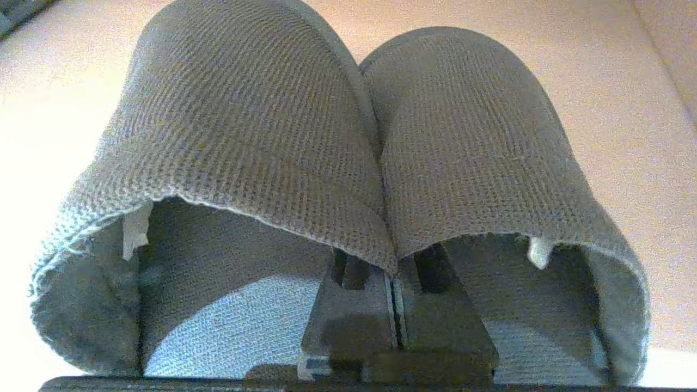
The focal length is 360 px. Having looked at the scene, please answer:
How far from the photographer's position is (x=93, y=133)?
0.857 feet
